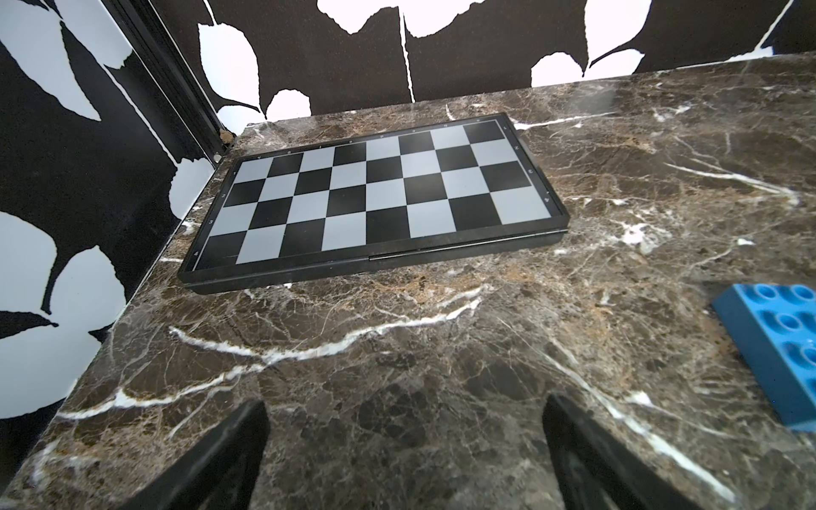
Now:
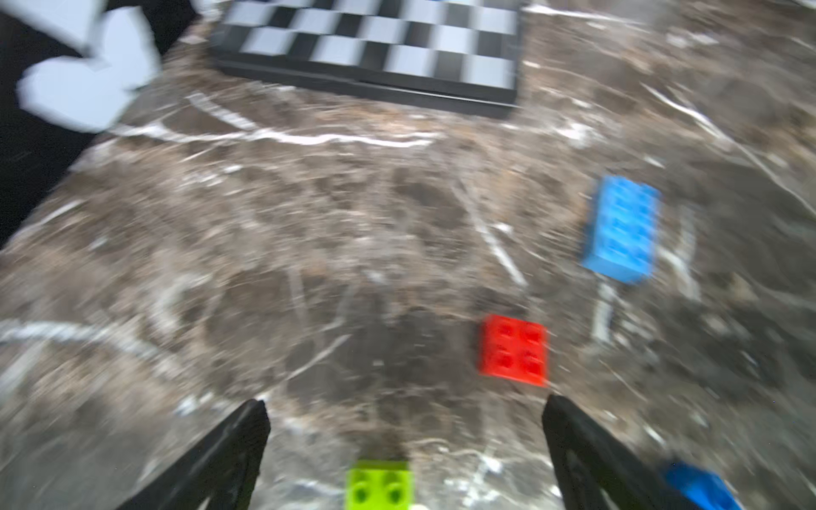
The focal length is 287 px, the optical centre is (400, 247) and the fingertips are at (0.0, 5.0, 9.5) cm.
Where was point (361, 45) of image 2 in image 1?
[371, 217]
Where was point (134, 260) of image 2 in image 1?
out of view
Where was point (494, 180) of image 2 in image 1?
[586, 328]
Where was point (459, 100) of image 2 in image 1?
[497, 242]
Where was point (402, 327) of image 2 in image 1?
out of view
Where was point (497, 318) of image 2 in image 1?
out of view
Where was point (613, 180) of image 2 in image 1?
[743, 289]
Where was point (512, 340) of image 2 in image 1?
out of view
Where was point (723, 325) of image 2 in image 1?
out of view
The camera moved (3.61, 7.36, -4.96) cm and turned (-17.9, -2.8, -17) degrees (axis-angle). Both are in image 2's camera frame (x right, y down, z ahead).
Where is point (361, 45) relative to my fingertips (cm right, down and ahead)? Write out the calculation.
Match in image 1: (371, 217)
Lens distortion: small, but non-square pixels can throw off triangulation
Depth by eye ≈ 24.6 cm
Right of the camera ≈ -3.4 cm
Down from the camera ≈ -16.3 cm
From the fingertips = (right, down, depth) - fingertips = (-3.4, -16.3, 24.6) - (0.0, 5.0, 9.5) = (-3.4, -21.3, 15.1) cm
If I closed now, would that point be between the fingertips? no
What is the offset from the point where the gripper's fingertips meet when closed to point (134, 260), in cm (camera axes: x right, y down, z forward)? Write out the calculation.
Match in image 1: out of view, so can't triangulate
Depth by eye ≈ 20.5 cm
Right of the camera = (x - centre x) * depth / focal length = (134 - 400) * 20.5 / 287 = -19.0 cm
Down from the camera = (y - centre y) * depth / focal length = (260 - 247) * 20.5 / 287 = 0.9 cm
From the fingertips = (right, down, depth) - fingertips = (-19.0, 0.9, 20.5) - (0.0, 5.0, 9.5) = (-19.0, -4.1, 11.0) cm
If I closed now, would that point be between the fingertips? no
